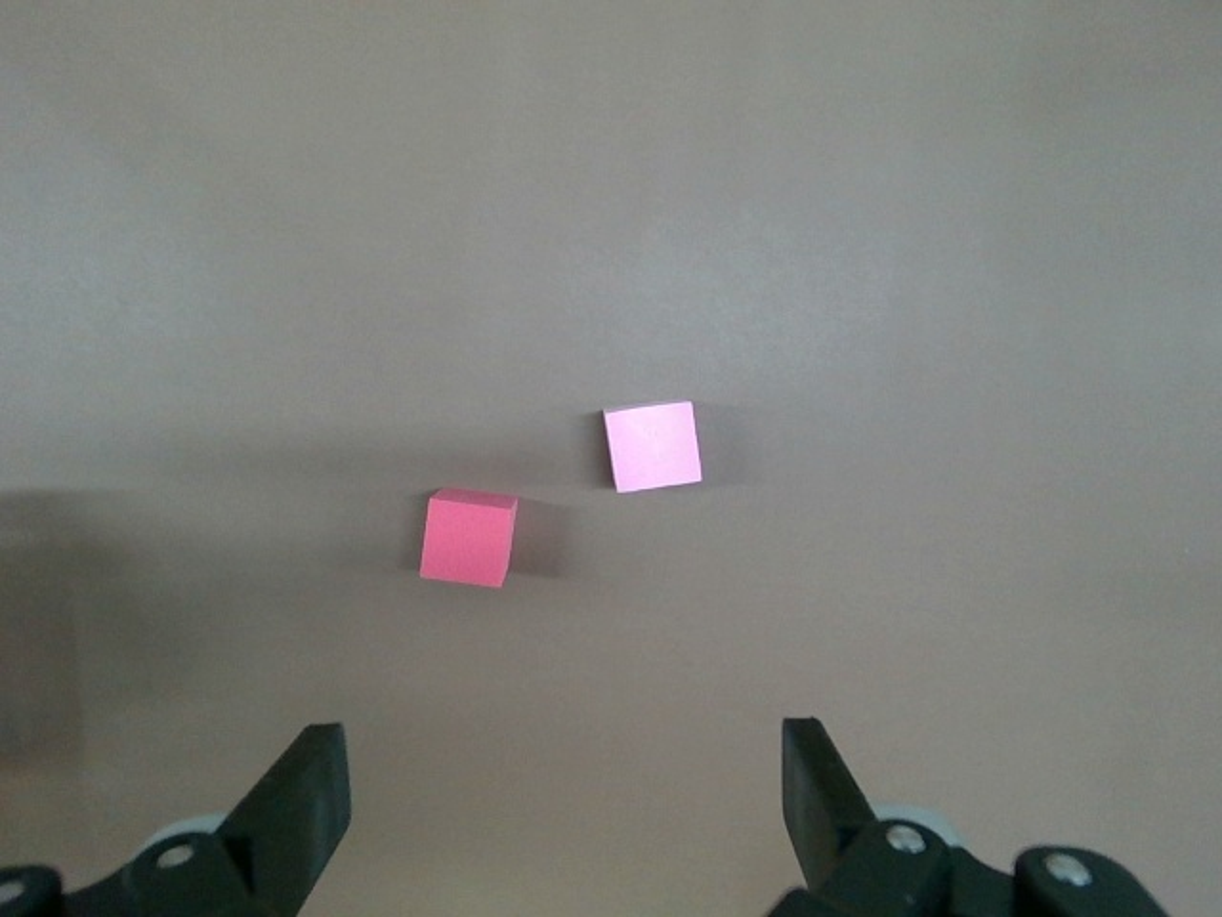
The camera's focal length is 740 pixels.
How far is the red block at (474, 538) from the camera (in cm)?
53.0
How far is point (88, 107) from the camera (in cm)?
54.9
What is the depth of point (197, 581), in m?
0.596
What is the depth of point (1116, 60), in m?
0.564
